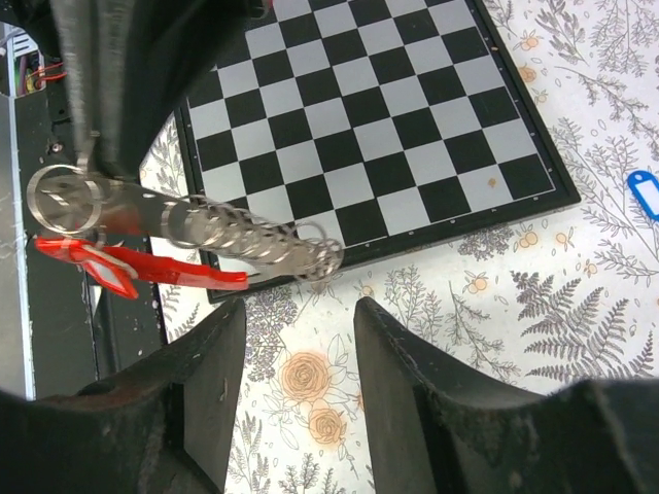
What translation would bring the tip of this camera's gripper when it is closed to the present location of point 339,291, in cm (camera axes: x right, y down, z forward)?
(1.8, 1.8, 23.5)

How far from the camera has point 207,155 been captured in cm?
40.8

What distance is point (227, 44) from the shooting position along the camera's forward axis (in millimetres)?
165

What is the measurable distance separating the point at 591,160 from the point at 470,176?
0.115m

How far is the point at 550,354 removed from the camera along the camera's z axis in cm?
35.9

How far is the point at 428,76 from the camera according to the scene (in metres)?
0.417

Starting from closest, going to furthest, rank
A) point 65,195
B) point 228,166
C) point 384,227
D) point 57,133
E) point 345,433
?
point 65,195, point 345,433, point 384,227, point 228,166, point 57,133

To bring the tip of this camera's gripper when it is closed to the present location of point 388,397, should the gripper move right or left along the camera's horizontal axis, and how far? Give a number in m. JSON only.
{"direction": "right", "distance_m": 0.022}

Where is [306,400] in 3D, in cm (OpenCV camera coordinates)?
(-1.9, 12.5, 35.8)

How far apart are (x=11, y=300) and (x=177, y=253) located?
0.164 meters

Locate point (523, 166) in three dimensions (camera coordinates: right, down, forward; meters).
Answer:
(0.163, -0.068, 0.386)

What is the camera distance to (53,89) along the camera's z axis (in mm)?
463

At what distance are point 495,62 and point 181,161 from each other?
31.0cm

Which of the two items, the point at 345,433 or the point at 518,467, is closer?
the point at 518,467

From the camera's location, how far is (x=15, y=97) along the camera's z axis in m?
0.468

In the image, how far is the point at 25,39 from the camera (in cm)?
49.3

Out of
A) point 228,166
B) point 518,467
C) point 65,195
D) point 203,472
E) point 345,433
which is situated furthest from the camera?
point 228,166

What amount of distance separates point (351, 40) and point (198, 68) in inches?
12.40

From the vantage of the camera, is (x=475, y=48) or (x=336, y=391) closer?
(x=336, y=391)

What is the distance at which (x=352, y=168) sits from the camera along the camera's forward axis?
0.394 meters

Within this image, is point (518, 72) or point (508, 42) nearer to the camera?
point (518, 72)

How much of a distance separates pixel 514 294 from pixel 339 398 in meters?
0.167

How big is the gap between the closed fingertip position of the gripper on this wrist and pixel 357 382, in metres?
0.232

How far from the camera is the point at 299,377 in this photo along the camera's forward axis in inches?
14.33

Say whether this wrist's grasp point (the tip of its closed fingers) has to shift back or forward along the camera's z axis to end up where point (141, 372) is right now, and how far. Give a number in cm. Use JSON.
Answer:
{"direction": "back", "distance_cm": 6.5}

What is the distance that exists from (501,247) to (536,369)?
0.102 m

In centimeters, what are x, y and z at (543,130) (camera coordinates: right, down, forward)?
(18.3, -10.0, 39.4)
